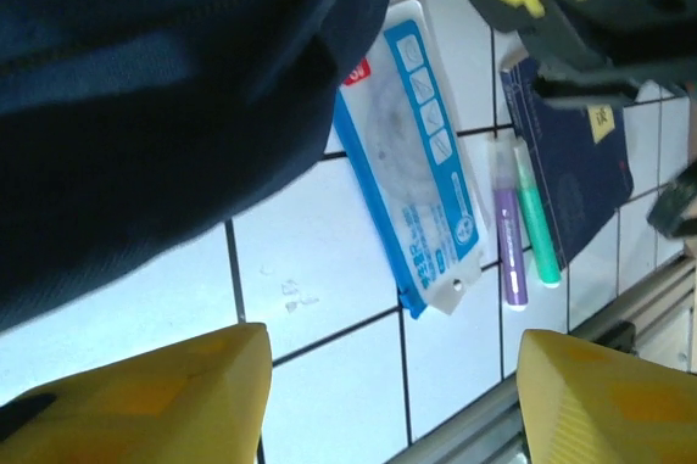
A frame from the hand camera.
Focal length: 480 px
- side shift to align with the purple marker at x=508, y=233: Right by 9 cm.
- Euclidean distance to the green marker at x=536, y=221 from fingertips: 30 cm.
- forward TCP travel left to the purple marker at x=508, y=233: 23 cm.
